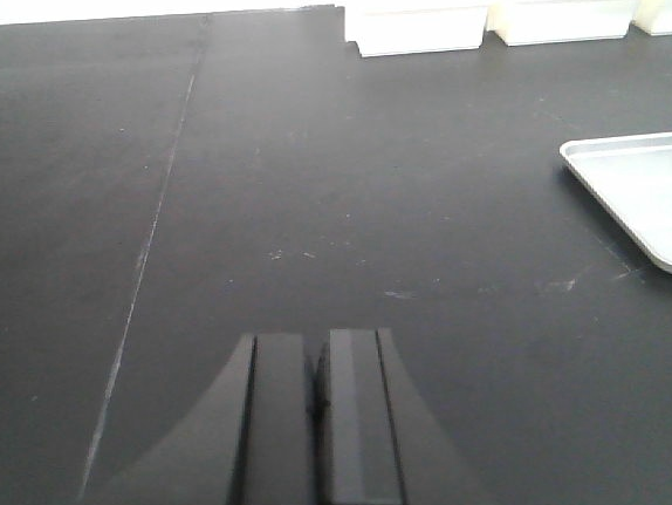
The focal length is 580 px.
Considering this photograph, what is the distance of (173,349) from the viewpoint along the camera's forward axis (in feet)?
0.980

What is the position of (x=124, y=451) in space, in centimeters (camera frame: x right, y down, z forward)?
(-9.2, 8.6, 25.5)

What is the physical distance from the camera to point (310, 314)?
316 millimetres

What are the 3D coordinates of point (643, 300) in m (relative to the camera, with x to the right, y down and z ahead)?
(0.162, 0.025, 0.317)

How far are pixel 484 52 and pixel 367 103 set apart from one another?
16.9 centimetres

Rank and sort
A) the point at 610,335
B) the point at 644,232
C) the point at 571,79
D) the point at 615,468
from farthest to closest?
the point at 571,79
the point at 644,232
the point at 610,335
the point at 615,468

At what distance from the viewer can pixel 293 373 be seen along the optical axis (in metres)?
0.100

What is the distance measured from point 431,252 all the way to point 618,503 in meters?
0.162

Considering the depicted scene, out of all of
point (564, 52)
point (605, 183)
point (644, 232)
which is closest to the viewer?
point (644, 232)

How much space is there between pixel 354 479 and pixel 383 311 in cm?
24.0

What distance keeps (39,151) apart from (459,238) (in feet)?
1.132

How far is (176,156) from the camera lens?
45.6cm

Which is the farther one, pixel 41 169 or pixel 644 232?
pixel 41 169

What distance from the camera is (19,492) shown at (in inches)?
9.47

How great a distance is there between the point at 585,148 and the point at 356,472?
0.402 m

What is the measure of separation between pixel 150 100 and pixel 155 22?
23.8 cm

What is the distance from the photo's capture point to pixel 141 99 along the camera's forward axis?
54.5cm

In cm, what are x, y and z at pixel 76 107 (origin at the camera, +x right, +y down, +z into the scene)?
(-24.4, -13.7, 53.4)

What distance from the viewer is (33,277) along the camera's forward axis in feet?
1.130

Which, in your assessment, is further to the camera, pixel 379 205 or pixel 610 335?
pixel 379 205

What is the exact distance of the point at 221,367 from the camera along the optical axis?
0.290 meters

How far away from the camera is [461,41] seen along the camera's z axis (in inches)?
23.82

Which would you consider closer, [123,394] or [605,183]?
[123,394]
